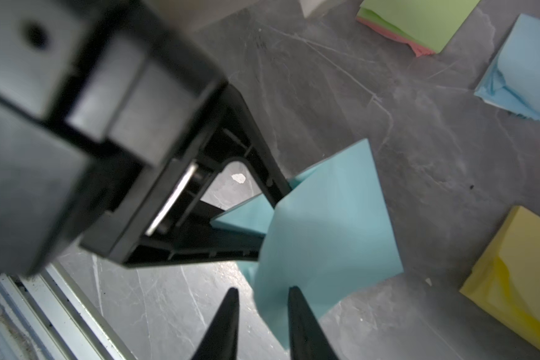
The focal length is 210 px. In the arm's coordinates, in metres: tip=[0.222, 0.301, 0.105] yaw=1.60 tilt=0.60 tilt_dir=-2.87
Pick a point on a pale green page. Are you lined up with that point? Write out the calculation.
Pale green page: pixel (430, 19)
Spot straight below the gripper: (275, 254)
Offset right in the picture ≈ 0.129 m
Offset up in the picture ≈ 0.183 m
Picture right, in the arm's axes = (cos(yaw), sin(yaw)) = (cos(1.60), sin(1.60)) = (-0.029, 1.000)
Picture up, in the arm's axes = (-sin(yaw), cos(yaw)) = (-1.000, -0.029)
Move = offset right · picture right + offset up · picture up = 0.129 · (-0.029, 1.000) + 0.183 · (-1.000, -0.029) = (-0.187, 0.124) m
Target = tip + move = (0.222, 0.301) + (-0.187, 0.124) = (0.035, 0.425) m
Length of the move = √((-0.187)² + 0.124²) = 0.224 m
Lined up (within 0.02 m)? 0.224 ≥ 0.02, so no
